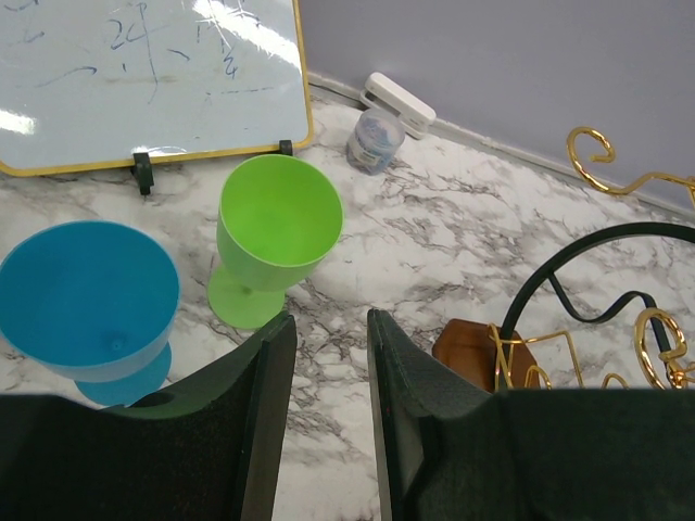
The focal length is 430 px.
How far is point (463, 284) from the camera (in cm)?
51.9
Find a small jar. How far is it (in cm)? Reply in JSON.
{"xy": [375, 139], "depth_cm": 49.0}
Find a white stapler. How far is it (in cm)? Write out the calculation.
Position in the image: (400, 103)
Edge pixels: (365, 83), (429, 126)
Size in the image = sqrt((429 - 365)**2 + (126 - 83)**2) = 77 px
True size ~ 10.2 cm
Depth = focal length * true size / size in the image = 430 * 10.2 / 77 = 57.0 cm
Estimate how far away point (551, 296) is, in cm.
56.6
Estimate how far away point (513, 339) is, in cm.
45.6
